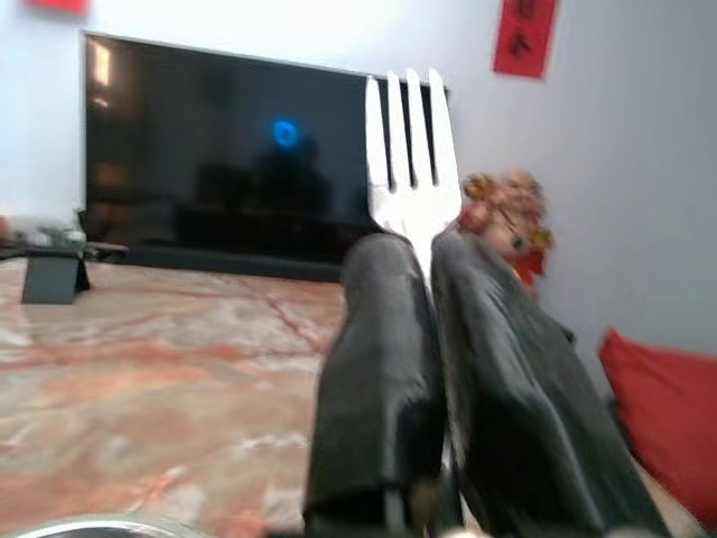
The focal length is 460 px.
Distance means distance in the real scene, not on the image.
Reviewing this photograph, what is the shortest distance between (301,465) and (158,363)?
23.5 cm

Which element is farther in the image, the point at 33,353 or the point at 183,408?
the point at 33,353

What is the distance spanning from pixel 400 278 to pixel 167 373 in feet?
1.551

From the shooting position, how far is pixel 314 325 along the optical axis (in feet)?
2.222

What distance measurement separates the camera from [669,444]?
2.678 ft

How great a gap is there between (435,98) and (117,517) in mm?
253

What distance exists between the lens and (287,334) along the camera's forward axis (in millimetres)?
630

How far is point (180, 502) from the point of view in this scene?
30.7cm

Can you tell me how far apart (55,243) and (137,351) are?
1279mm

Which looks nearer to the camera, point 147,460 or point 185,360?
point 147,460

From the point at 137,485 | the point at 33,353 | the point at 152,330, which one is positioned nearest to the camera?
the point at 137,485

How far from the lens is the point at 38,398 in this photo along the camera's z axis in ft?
1.346

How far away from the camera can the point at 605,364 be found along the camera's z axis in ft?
3.136

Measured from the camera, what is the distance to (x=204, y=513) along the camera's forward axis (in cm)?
30.0

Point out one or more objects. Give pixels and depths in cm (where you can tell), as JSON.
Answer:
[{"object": "black TV", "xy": [225, 168]}, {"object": "silver fork", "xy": [416, 209], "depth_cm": 11.2}]

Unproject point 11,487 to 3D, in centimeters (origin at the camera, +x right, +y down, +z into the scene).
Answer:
(-23.8, 15.6, 30.6)

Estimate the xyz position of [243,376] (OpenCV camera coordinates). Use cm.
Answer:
(-12.7, 12.7, 49.6)

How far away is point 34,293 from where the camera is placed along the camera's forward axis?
641 millimetres
